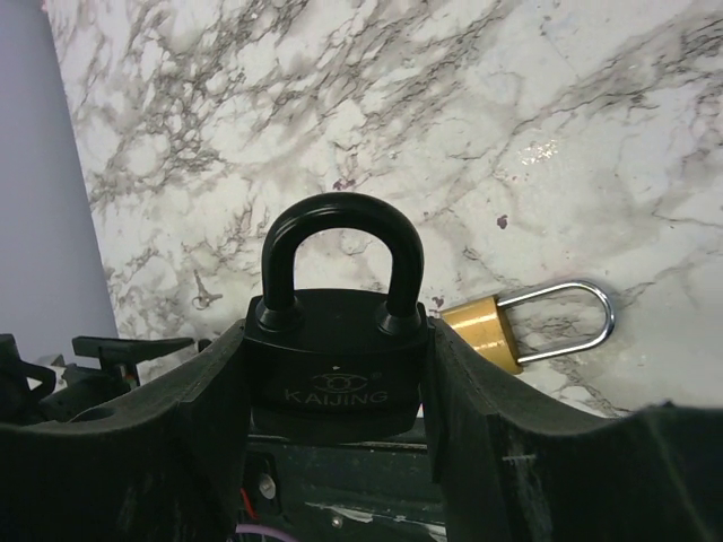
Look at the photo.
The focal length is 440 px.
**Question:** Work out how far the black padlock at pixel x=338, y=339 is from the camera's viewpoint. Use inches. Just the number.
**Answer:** 4.7

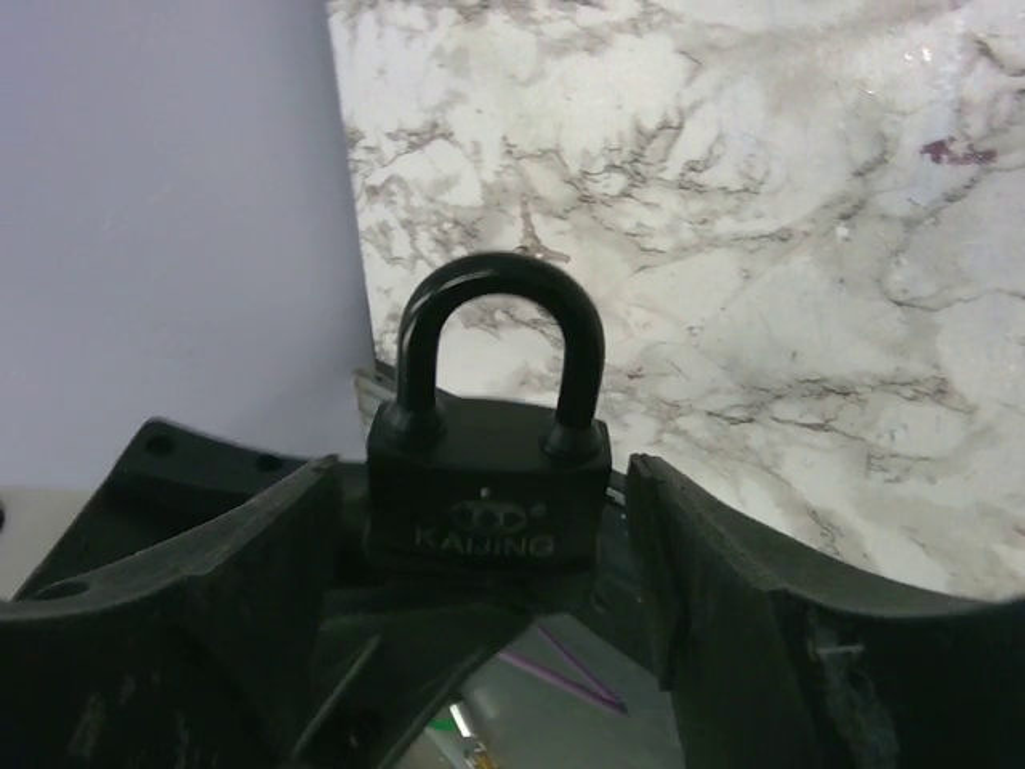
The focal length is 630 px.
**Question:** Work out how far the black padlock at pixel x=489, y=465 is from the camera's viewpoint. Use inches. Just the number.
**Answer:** 5.0

